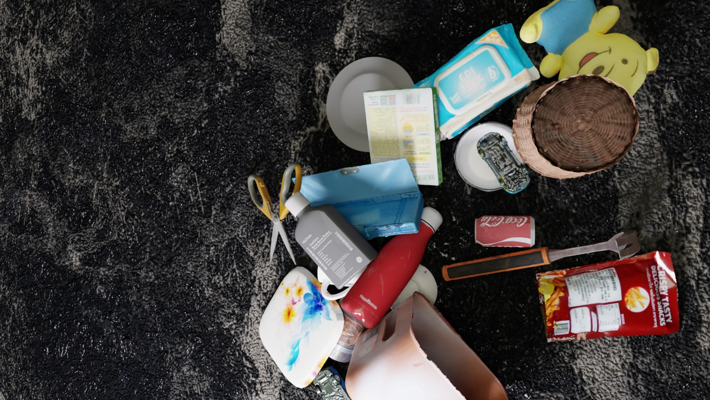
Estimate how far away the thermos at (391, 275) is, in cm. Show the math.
Edges: (436, 211), (353, 320)
True size parallel to the image plane ≈ 24.0 cm
Apparent size = √((436 − 353)² + (320 − 211)²) = 137 px
Focal length ≈ 510 px
Depth = focal length × true size / apparent size = 510 × 24.0 / 137 = 89.3 cm
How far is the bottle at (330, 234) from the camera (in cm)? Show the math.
Edges: (292, 195), (361, 272)
True size parallel to the image plane ≈ 17.9 cm
Apparent size = √((361 − 292)² + (272 − 195)²) = 103 px
Depth = focal length × true size / apparent size = 510 × 17.9 / 103 = 88.6 cm
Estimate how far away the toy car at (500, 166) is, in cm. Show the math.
Edges: (485, 134), (522, 190)
True size parallel to the image plane ≈ 10.7 cm
Apparent size = √((522 − 485)² + (190 − 134)²) = 67 px
Depth = focal length × true size / apparent size = 510 × 10.7 / 67 = 81.4 cm
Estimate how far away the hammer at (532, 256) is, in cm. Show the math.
Edges: (443, 279), (639, 241)
True size parallel to the image plane ≈ 32.8 cm
Apparent size = √((639 − 443)² + (279 − 241)²) = 200 px
Depth = focal length × true size / apparent size = 510 × 32.8 / 200 = 83.6 cm
